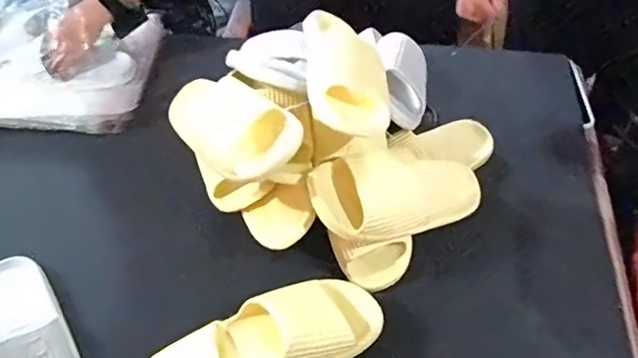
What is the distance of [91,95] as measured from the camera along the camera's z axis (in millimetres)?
900

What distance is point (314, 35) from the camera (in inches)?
28.74

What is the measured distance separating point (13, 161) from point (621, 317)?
0.98 meters

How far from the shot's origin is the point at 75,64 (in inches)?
35.35

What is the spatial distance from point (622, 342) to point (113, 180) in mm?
862

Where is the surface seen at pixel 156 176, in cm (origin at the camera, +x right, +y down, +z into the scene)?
(-32.9, -0.5, 107.7)

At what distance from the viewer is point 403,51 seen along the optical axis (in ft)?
2.51

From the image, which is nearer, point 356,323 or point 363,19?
point 356,323

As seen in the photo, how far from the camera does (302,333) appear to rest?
1.940 feet

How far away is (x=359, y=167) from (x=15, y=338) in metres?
0.46

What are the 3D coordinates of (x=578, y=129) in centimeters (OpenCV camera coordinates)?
(39.5, -7.6, 86.8)

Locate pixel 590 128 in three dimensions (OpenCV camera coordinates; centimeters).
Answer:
(41.8, -7.9, 88.0)

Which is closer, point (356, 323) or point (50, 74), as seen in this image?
point (356, 323)

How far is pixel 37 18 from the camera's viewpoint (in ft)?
3.25

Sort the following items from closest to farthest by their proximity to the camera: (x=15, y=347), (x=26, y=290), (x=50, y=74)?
(x=15, y=347) < (x=26, y=290) < (x=50, y=74)

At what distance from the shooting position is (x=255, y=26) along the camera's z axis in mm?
1304

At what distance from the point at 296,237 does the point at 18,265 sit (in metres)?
0.40

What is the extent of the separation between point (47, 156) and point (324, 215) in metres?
0.63

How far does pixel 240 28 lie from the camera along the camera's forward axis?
4.245ft

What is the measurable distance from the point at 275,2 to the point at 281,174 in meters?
0.77

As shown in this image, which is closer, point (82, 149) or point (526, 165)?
point (526, 165)

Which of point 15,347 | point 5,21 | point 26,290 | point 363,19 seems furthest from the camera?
point 363,19

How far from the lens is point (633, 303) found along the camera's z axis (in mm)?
716
